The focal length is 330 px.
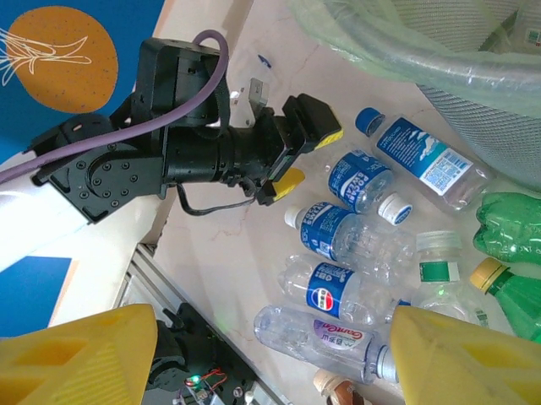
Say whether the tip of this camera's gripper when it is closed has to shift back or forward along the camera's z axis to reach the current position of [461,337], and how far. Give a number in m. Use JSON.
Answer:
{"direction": "back", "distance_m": 0.022}

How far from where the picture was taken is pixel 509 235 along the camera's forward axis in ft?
0.908

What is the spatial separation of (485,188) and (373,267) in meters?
0.131

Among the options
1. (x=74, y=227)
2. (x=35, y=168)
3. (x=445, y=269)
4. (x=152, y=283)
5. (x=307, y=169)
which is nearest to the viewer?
(x=35, y=168)

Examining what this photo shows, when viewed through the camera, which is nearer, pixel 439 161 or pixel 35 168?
pixel 35 168

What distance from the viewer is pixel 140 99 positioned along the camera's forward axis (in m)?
0.276

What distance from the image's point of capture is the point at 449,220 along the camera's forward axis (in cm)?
35.4

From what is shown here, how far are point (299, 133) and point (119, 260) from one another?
0.575 metres

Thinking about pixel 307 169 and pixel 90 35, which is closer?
pixel 307 169

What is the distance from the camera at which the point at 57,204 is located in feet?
0.807

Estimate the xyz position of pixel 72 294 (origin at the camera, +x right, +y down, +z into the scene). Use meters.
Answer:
(-0.405, 0.191, 0.678)

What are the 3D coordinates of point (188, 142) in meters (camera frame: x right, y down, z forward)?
(-0.073, -0.054, 0.298)

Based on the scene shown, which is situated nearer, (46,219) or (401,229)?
(46,219)

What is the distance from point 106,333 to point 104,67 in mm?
616

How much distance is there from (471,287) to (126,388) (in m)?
0.317

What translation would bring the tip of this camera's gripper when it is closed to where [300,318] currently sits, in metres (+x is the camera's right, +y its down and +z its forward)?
(0.037, 0.109, 0.312)

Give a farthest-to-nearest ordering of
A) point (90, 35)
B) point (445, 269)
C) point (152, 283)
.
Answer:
point (152, 283), point (90, 35), point (445, 269)

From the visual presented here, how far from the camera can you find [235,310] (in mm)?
525

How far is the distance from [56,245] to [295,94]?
0.520 m

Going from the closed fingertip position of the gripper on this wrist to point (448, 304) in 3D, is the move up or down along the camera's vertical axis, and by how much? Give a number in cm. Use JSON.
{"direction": "down", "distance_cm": 5.8}

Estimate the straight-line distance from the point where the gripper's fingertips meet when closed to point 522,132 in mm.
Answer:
153

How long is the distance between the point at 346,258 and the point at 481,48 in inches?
10.41

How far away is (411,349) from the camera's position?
0.082m

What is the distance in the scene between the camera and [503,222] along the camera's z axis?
28.1cm

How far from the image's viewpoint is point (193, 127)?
0.990ft

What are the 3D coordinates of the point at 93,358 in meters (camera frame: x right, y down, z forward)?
(-0.034, 0.030, 0.064)

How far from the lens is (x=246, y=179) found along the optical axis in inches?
13.90
